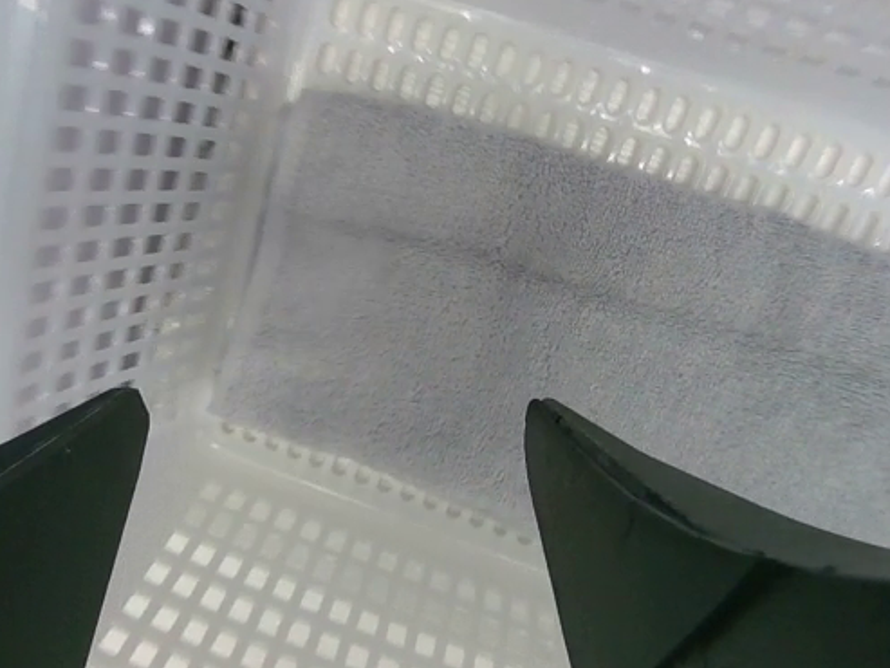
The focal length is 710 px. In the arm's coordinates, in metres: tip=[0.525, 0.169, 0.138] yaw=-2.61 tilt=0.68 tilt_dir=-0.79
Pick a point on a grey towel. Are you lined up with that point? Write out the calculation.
Grey towel: pixel (457, 271)
Spot straight below the gripper: (406, 307)
Error right in the picture ≈ 0.018 m
Error up in the picture ≈ 0.014 m
Picture right, in the arm's axes = (cos(yaw), sin(yaw)) = (cos(-2.61), sin(-2.61)) = (-0.862, -0.507)
Picture up, in the arm's axes = (-sin(yaw), cos(yaw)) = (0.507, -0.862)
Move = error right × picture right + error up × picture up = 0.018 × (-0.862, -0.507) + 0.014 × (0.507, -0.862) = (-0.008, -0.021) m
Target = tip + move = (0.525, 0.169) + (-0.008, -0.021) = (0.517, 0.148) m
Distance to move = √((-0.008)² + (-0.021)²) = 0.022 m
Lined up (within 0.02 m)? 0.022 ≥ 0.02, so no
